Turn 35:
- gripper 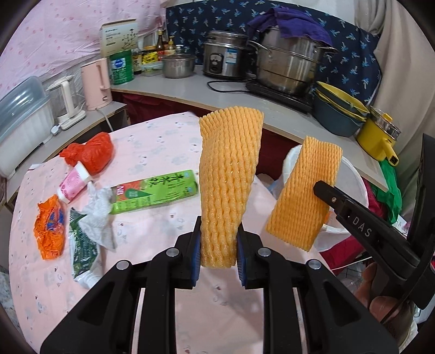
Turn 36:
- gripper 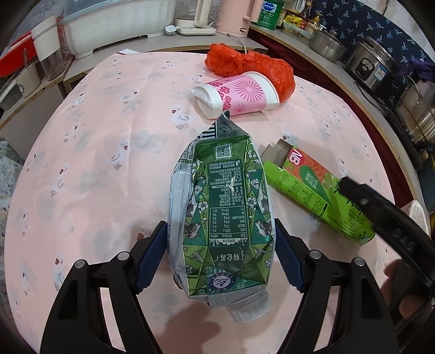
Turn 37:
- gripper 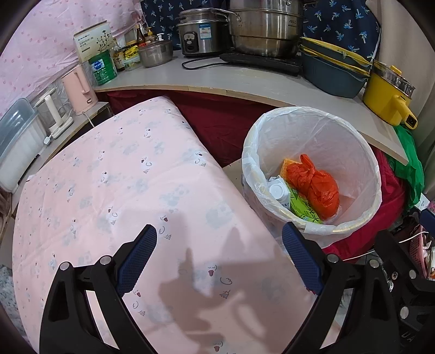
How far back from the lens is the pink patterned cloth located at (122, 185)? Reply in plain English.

Around 0.25 m.

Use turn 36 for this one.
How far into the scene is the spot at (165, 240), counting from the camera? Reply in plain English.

Approximately 0.10 m.

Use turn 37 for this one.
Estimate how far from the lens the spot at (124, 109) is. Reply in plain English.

I'd say 0.72 m.

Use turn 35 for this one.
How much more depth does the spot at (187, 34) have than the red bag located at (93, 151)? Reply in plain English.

Around 0.58 m, I think.

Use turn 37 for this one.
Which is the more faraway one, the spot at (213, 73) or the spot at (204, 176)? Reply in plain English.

I'd go with the spot at (213, 73).

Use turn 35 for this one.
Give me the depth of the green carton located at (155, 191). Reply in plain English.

I'd say 0.27 m.

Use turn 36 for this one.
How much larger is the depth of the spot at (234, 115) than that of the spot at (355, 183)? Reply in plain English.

I'd say 0.08 m.

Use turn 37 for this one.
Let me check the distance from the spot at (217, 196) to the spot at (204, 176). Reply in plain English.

Estimated: 0.04 m.

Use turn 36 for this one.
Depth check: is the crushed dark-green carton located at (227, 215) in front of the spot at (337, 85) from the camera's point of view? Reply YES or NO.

YES

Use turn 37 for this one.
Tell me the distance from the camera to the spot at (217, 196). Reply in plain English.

Looks like 0.22 m.

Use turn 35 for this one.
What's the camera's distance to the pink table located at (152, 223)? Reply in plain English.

It's roughly 0.25 m from the lens.

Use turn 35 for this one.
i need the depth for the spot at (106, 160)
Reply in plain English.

Somewhere near 0.31 m.

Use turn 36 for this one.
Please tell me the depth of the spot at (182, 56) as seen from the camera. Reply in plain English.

About 0.28 m.

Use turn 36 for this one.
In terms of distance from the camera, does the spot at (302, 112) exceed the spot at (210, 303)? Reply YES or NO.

YES

